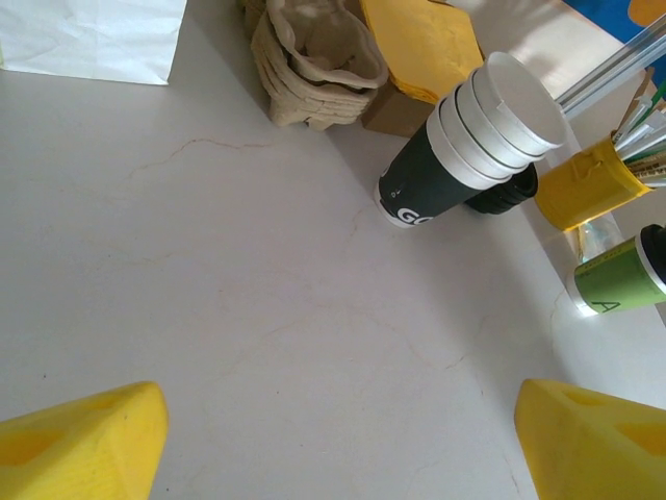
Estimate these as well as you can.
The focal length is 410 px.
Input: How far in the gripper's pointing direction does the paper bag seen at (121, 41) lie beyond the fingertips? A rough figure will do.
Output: 25 centimeters
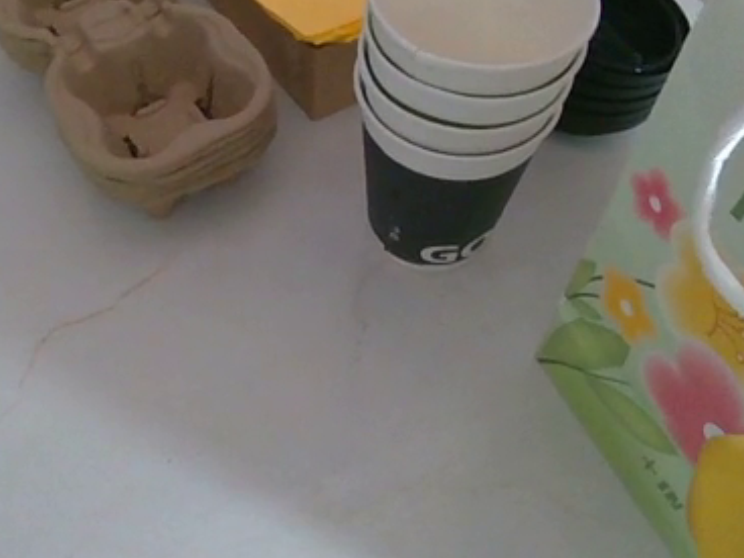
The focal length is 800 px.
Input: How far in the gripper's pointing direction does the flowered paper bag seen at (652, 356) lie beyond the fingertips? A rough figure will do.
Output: 16 centimeters
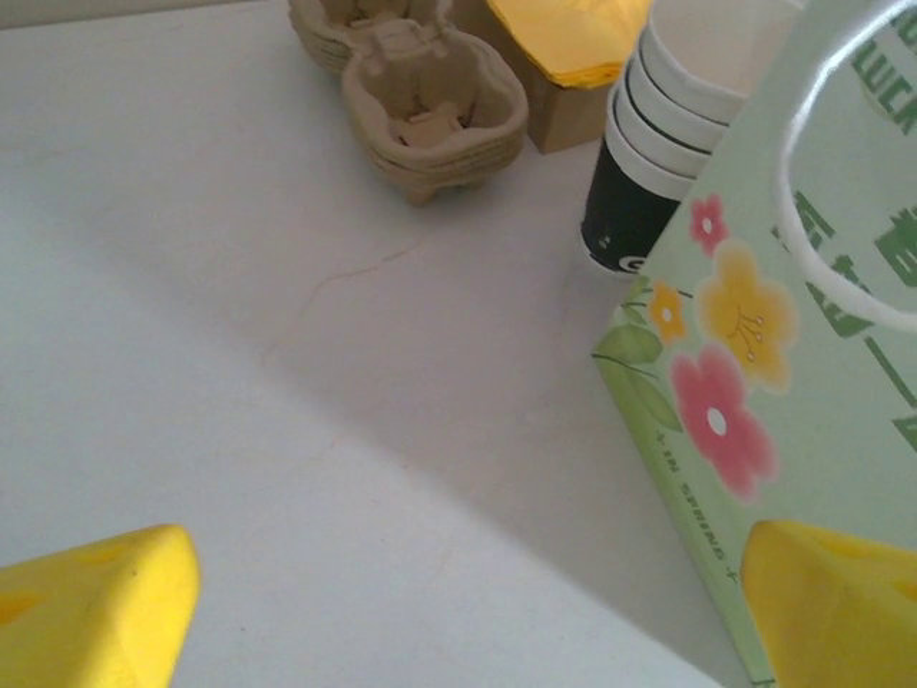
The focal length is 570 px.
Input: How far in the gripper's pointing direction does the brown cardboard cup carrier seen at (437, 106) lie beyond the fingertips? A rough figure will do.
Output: 36 centimeters
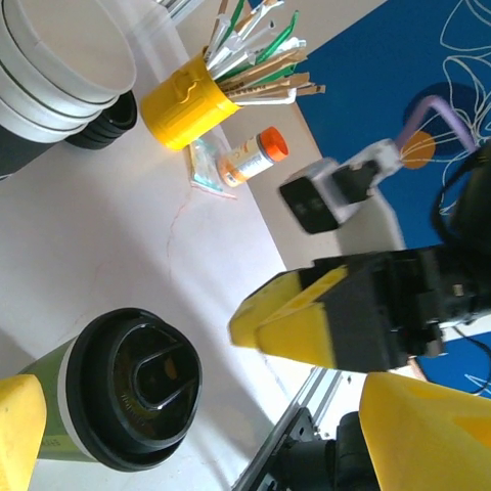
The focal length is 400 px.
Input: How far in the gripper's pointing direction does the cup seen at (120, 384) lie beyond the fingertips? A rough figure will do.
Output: 9 centimeters
